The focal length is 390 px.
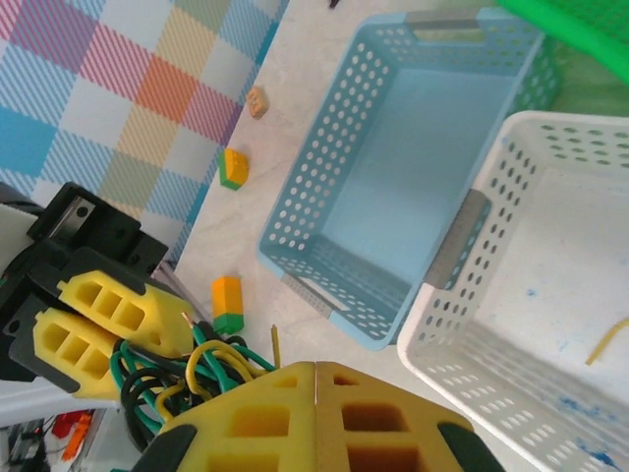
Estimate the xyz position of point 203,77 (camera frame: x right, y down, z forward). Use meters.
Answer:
(-0.195, -0.295, 0.708)

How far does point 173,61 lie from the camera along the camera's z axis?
0.67m

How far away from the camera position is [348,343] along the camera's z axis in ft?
1.42

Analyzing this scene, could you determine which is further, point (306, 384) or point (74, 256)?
point (74, 256)

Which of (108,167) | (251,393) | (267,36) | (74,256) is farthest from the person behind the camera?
(267,36)

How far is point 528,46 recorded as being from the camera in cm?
31.7

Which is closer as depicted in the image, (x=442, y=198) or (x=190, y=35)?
(x=442, y=198)

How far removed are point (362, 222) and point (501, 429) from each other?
26.1 cm

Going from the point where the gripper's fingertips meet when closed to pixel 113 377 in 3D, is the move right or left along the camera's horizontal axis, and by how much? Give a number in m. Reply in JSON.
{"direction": "left", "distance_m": 0.083}

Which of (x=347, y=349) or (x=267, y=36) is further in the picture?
(x=267, y=36)

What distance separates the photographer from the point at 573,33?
253 millimetres

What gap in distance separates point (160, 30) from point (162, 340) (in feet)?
2.08

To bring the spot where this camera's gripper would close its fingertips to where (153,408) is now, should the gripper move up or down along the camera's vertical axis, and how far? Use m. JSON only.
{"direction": "down", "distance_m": 0.027}

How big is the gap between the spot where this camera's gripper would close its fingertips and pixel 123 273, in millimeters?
122

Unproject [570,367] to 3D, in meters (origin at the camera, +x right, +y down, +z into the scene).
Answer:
(0.196, 0.098, 0.288)

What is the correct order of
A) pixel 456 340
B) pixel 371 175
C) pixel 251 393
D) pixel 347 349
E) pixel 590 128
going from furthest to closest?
pixel 371 175 > pixel 347 349 > pixel 456 340 > pixel 590 128 > pixel 251 393

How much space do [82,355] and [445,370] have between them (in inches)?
9.98

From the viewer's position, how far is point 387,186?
0.44 meters

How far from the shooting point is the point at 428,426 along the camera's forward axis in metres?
0.06

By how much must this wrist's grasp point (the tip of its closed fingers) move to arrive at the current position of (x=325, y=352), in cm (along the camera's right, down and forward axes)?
(1.7, 10.0, 35.9)

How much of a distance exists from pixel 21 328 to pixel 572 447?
33.3 centimetres

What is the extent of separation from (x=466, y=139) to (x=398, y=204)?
0.10 metres

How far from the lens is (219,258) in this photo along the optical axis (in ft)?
2.13

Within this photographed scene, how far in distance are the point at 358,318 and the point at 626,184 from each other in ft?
0.77

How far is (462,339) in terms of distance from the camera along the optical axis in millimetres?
346

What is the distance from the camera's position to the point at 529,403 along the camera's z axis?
29.9 centimetres

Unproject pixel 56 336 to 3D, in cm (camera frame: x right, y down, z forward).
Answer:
(-11.3, 4.5, 17.1)
